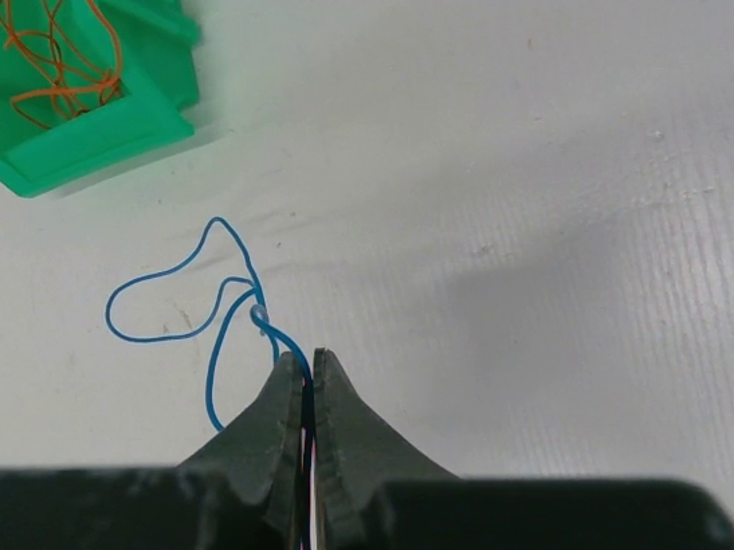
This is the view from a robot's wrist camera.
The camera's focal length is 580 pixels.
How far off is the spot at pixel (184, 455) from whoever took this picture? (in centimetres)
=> Approximately 31 centimetres.
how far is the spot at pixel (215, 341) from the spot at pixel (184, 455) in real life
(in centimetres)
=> Around 7 centimetres, point to point.
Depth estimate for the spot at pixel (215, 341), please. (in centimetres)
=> That's 30 centimetres.
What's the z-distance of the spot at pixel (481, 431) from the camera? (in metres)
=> Looks like 0.26 metres.
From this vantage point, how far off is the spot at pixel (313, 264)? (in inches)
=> 11 inches, roughly.
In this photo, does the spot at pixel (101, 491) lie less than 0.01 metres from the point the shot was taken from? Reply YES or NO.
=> NO
